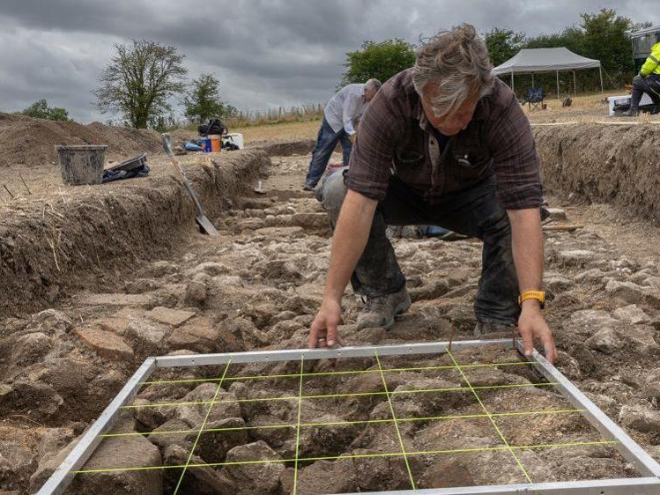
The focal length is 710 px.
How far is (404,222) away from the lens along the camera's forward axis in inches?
143

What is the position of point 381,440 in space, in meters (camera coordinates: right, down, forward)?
(0.18, 0.66, 2.42)

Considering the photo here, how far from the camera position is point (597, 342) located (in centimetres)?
327

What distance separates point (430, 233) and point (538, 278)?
3.94m

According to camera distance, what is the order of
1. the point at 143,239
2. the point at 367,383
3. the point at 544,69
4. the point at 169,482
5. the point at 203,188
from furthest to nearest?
the point at 544,69 > the point at 203,188 > the point at 143,239 > the point at 367,383 > the point at 169,482

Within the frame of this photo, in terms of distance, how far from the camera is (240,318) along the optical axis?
3.97m

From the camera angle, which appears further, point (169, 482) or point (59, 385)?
point (59, 385)

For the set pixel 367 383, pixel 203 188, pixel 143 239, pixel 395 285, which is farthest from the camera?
pixel 203 188

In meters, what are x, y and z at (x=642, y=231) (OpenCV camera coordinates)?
(2.90, -0.15, 6.41)

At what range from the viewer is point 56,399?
3.05m

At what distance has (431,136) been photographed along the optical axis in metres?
2.96

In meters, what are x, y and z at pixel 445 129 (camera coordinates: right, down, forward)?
(0.46, -0.46, 2.77)

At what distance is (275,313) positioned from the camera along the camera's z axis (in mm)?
4073

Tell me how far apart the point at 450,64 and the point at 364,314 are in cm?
149

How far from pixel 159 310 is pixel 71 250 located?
44.1 inches

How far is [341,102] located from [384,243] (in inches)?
234

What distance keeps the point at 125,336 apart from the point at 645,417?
2488mm

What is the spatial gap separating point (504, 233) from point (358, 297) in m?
1.39

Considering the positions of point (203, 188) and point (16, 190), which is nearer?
point (16, 190)

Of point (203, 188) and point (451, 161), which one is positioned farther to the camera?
point (203, 188)

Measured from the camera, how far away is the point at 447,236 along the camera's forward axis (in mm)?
6514

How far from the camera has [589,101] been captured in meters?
25.8

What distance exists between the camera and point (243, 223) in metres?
8.05
